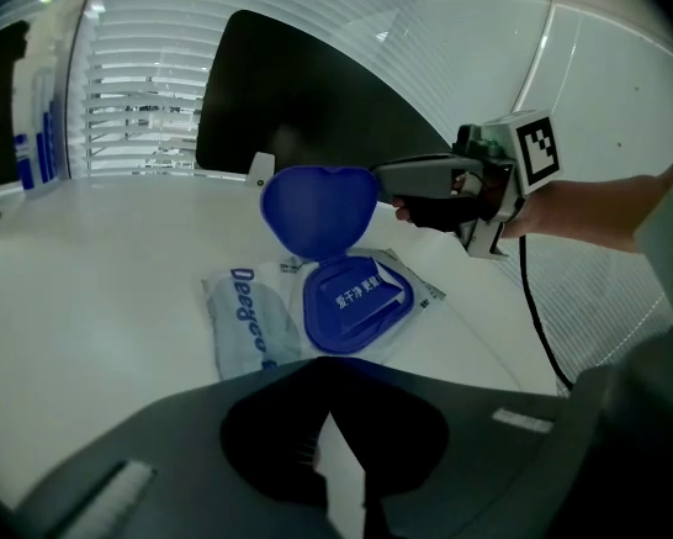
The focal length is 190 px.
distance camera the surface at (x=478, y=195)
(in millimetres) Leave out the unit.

142

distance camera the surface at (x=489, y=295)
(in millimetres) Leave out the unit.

424

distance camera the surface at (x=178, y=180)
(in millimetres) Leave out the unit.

207

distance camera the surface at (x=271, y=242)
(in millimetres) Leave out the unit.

198

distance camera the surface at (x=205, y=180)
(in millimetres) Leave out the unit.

235

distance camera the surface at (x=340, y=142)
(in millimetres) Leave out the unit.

304

